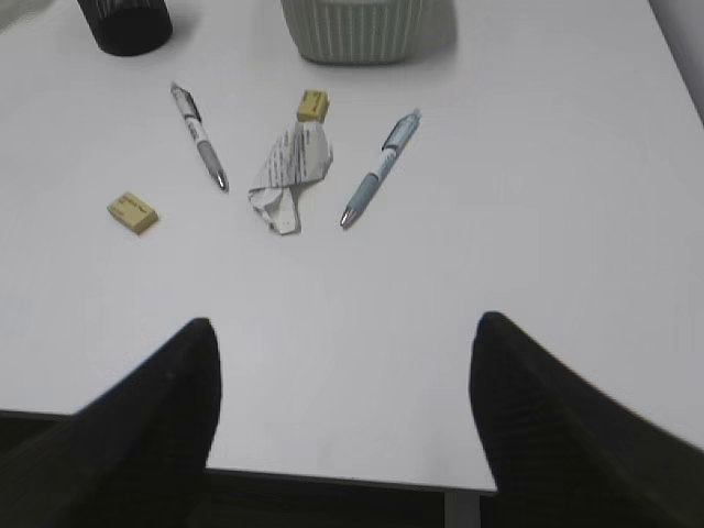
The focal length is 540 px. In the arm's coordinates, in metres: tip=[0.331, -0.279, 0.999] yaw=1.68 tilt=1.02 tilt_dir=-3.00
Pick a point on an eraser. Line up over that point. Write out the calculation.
Eraser: pixel (130, 211)
Where the gripper would land: (364, 508)
Offset right in the image ~ -0.170 m
Offset up in the image ~ 0.204 m
Image right, in the arm's axes = (cos(yaw), sin(yaw)) = (cos(1.68), sin(1.68)) = (-0.109, 0.994)
Image up, in the arm's axes = (-sin(yaw), cos(yaw)) = (-0.994, -0.109)
Move = offset right * image right + offset up * image up = -0.170 * (-0.109, 0.994) + 0.204 * (-0.994, -0.109) = (-0.184, -0.191) m
New position = tip + move = (0.331, -0.279) + (-0.184, -0.191) = (0.147, -0.470) m
Length of the move = sqrt((-0.184)**2 + (-0.191)**2) = 0.265 m
Lined up before the move (within 0.02 m)? 0.265 >= 0.02, so no
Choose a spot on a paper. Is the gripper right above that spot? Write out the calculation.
Paper: pixel (299, 160)
Where the gripper would land: (364, 508)
Offset right in the image ~ -0.043 m
Offset up in the image ~ 0.242 m
Image right, in the arm's axes = (cos(yaw), sin(yaw)) = (cos(1.68), sin(1.68)) = (-0.109, 0.994)
Image up, in the arm's axes = (-sin(yaw), cos(yaw)) = (-0.994, -0.109)
Move = offset right * image right + offset up * image up = -0.043 * (-0.109, 0.994) + 0.242 * (-0.994, -0.109) = (-0.236, -0.069) m
New position = tip + move = (0.331, -0.279) + (-0.236, -0.069) = (0.095, -0.348) m
Length of the move = sqrt((-0.236)**2 + (-0.069)**2) = 0.246 m
Lined up (within 0.02 m)? 0.246 >= 0.02, so no
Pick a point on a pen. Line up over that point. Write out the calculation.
Pen: pixel (407, 127)
Where the gripper would land: (364, 508)
Offset right in the image ~ 0.046 m
Offset up in the image ~ 0.293 m
Image right, in the arm's axes = (cos(yaw), sin(yaw)) = (cos(1.68), sin(1.68)) = (-0.109, 0.994)
Image up, in the arm's axes = (-sin(yaw), cos(yaw)) = (-0.994, -0.109)
Move = offset right * image right + offset up * image up = 0.046 * (-0.109, 0.994) + 0.293 * (-0.994, -0.109) = (-0.296, 0.014) m
New position = tip + move = (0.331, -0.279) + (-0.296, 0.014) = (0.035, -0.265) m
Length of the move = sqrt((-0.296)**2 + 0.014**2) = 0.296 m
Lined up before the move (within 0.02 m)? 0.296 >= 0.02, so no
